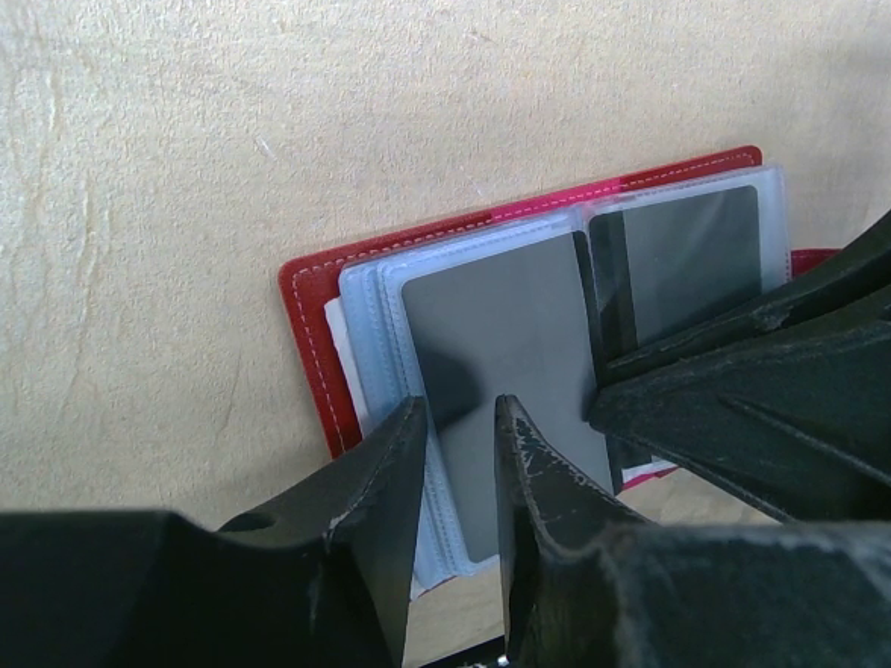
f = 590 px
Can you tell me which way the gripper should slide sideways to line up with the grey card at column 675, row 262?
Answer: Right
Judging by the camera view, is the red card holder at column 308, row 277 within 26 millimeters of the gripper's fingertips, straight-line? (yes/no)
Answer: No
